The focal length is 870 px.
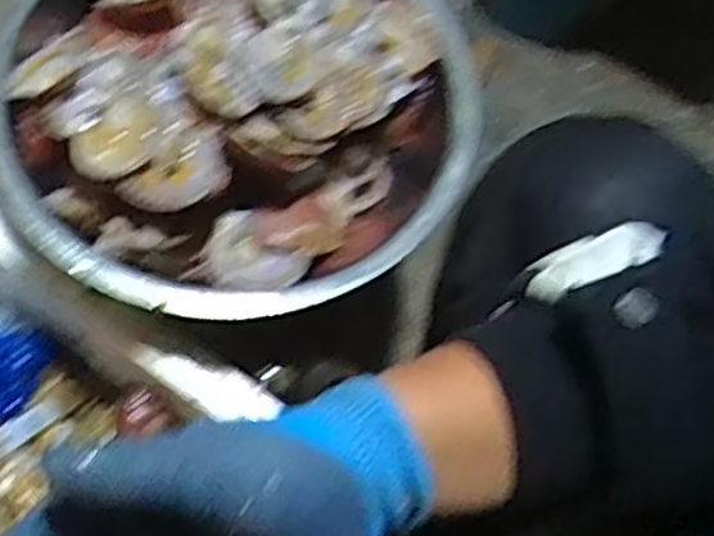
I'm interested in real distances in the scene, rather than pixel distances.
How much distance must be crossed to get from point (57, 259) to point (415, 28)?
1.127 feet

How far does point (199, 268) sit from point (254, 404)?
4.45 inches

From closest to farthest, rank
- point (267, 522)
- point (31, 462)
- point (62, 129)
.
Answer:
point (267, 522), point (62, 129), point (31, 462)

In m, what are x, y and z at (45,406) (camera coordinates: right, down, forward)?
(-0.267, 0.120, 0.719)

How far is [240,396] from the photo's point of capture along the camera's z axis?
0.666 m

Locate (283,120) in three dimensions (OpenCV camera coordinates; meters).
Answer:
(-0.057, -0.114, 0.670)

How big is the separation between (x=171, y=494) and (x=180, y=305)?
0.298 metres

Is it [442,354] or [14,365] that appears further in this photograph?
[14,365]

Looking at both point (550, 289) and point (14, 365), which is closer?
point (550, 289)

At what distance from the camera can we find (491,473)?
0.373m

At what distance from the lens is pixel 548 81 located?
122.3 centimetres

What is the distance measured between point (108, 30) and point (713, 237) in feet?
1.538

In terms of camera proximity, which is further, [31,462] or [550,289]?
[31,462]

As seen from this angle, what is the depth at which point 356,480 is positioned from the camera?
35.5 centimetres

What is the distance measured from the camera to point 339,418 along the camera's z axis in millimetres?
363

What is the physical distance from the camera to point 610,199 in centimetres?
47.4

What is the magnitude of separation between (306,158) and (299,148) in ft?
0.033

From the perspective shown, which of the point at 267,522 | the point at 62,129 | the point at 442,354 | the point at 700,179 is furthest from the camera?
the point at 62,129

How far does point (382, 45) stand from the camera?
0.703 meters

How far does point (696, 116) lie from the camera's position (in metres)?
1.221

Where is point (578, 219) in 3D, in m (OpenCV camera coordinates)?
(0.114, -0.026, 0.478)

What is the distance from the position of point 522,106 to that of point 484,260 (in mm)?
795

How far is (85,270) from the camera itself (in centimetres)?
58.8
